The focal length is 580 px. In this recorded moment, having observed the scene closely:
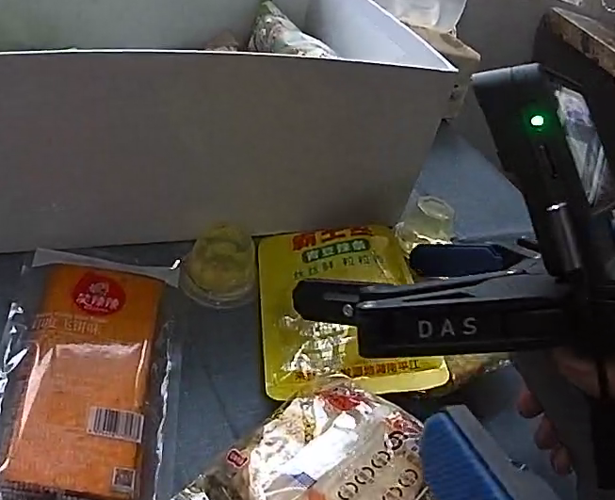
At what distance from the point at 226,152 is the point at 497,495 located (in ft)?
0.805

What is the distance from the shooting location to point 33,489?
19.2 centimetres

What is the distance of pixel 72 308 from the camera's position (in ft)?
0.847

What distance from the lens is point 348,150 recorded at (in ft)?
1.102

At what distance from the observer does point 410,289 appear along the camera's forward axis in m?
0.228

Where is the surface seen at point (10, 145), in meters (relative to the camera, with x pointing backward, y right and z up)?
(-0.246, -0.139, 0.051)

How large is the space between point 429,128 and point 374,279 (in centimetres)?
10.6

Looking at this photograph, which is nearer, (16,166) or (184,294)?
(16,166)

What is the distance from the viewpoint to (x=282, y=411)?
24.2cm

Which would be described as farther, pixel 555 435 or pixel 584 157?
pixel 555 435

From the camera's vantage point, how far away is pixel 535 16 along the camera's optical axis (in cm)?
71.5

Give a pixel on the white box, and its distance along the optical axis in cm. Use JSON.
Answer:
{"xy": [180, 147], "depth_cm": 28.8}

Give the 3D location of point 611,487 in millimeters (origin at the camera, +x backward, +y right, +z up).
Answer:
(-212, 137, -100)

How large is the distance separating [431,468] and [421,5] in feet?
1.592

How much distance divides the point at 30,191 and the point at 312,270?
0.515ft

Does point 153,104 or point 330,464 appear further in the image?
point 153,104

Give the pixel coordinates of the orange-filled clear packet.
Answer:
(86, 393)

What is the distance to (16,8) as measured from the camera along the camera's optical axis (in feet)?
1.223

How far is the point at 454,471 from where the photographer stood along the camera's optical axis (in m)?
0.103
